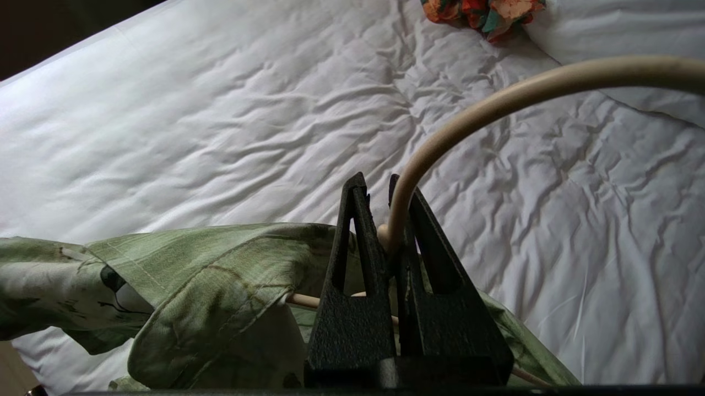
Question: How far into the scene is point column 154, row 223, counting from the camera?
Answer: Somewhere near 53.7 centimetres.

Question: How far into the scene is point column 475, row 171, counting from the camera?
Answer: Somewhere near 63.7 centimetres.

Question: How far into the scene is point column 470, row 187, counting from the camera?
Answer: Somewhere near 62.2 centimetres.

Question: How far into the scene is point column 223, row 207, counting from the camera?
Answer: Somewhere near 55.9 centimetres.

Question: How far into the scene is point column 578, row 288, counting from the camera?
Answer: Somewhere near 56.1 centimetres.

